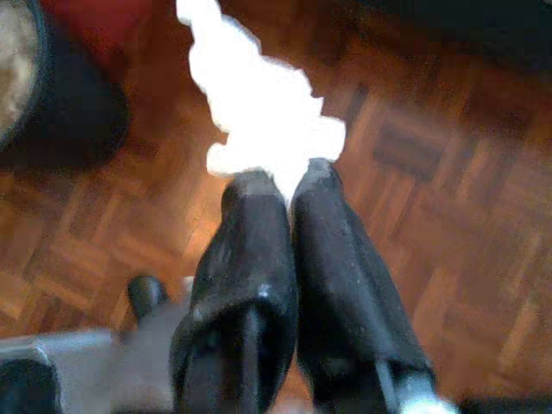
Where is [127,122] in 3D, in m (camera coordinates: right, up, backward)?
(-0.280, 0.152, -0.664)

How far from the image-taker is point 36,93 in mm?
389

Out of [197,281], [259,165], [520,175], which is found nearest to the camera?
[197,281]

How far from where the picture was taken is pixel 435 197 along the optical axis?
646 mm

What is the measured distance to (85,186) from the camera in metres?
0.678

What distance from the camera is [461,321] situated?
64.1 centimetres

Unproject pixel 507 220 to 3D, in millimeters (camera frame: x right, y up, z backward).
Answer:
(438, -34, -638)

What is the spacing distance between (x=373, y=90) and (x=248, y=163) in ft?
2.061

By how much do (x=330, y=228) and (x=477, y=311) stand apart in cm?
71.6

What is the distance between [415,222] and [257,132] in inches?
24.47

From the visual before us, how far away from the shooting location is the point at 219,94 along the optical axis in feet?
0.326

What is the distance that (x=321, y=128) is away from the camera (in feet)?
0.335

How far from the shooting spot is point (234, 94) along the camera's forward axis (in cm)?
9.8

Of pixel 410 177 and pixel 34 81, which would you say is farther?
pixel 410 177

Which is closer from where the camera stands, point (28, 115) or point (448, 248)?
point (28, 115)

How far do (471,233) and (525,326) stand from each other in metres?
0.197

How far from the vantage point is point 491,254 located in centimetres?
64.1

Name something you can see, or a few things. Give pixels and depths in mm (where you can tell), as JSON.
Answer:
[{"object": "crumpled white tissue", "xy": [260, 103], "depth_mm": 99}, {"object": "bin", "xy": [70, 122]}]
